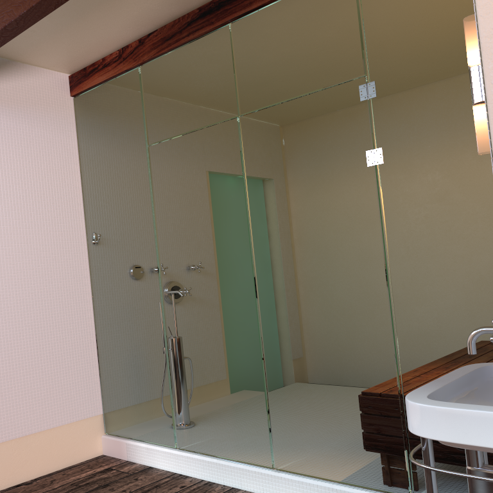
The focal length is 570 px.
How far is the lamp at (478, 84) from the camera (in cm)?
135.1
